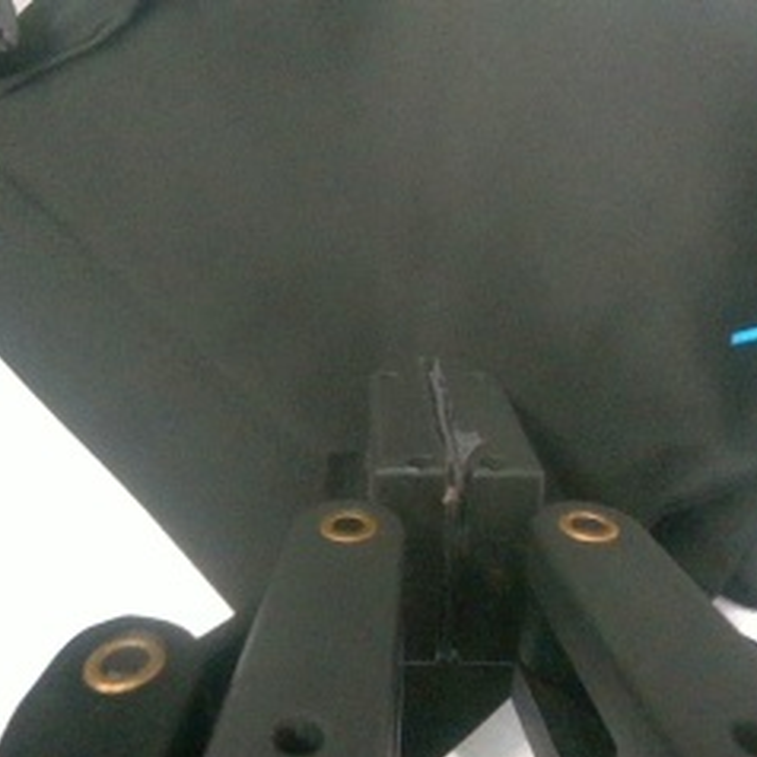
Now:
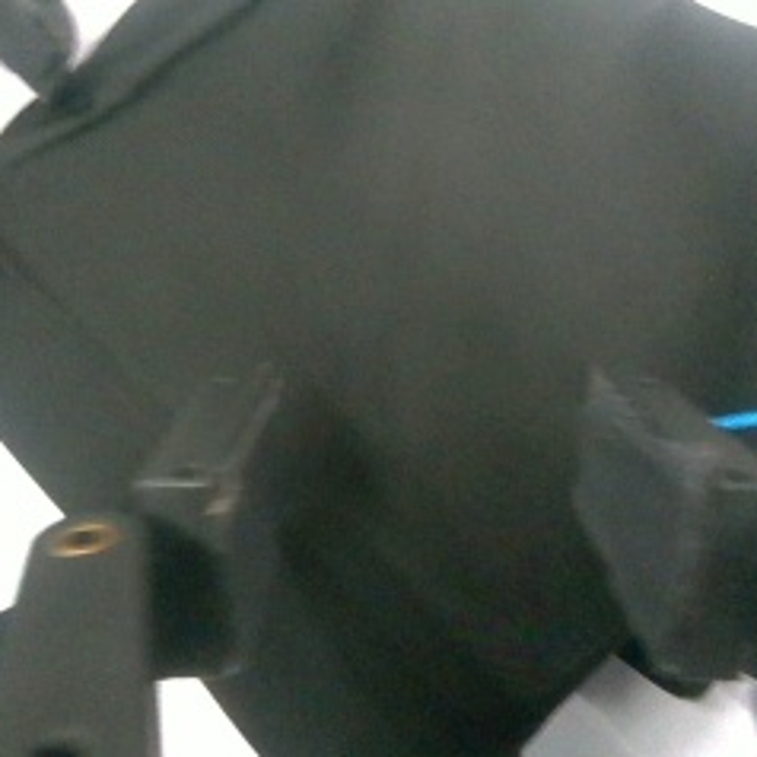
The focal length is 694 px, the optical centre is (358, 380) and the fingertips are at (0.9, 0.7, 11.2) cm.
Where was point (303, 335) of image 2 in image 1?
[324, 258]
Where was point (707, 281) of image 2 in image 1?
[736, 192]
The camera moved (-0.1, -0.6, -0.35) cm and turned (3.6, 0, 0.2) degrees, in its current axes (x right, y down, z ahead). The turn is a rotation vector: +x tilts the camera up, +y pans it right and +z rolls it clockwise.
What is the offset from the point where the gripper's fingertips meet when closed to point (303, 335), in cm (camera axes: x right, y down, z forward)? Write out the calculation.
Match in image 1: (324, 258)
Lens distortion: small
With the camera's turn undone = (324, 258) rotated by (-3.6, 0, -0.2) degrees = (324, 303)
Shift in y = 303 - 335 = -32 px
Pixels from centre = 303 - 380 = -77 px
Depth = (focal length · move down - pixels from centre · move ahead) / shift = (694 · (-0.6) - (-77) · (-0.35)) / (-32) = (-416.4 - 26.95) / (-32) = -443.35 / (-32) = 13.9 cm
Right of the camera = (x - centre x) · depth / focal length = (303 - 358) · 13.9 / 694 = -1.1 cm
Down from the camera = (y - centre y) · depth / focal length = (335 - 380) · 13.9 / 694 = -0.9 cm
Offset = (right, down, depth) - fingertips = (-1.1, -0.9, 13.9) - (0.9, 0.7, 11.2) = (-2.0, -1.6, 2.7) cm
Between the fingers? no
